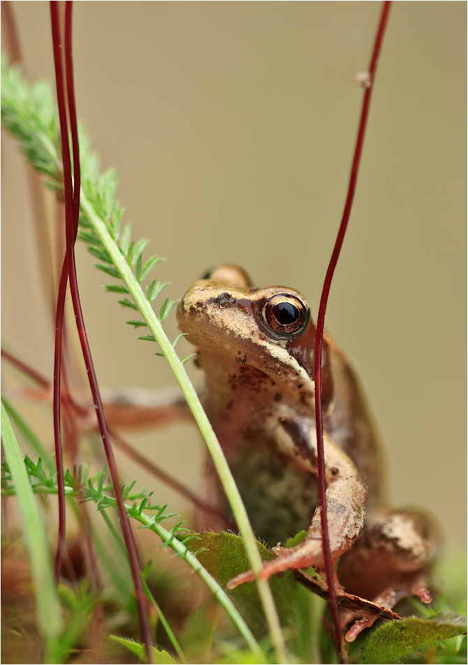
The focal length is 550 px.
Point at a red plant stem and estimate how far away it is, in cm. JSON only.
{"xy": [75, 288], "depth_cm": 4.8}
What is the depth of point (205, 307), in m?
0.056
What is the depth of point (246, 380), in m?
0.063
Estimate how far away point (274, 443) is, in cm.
6.6
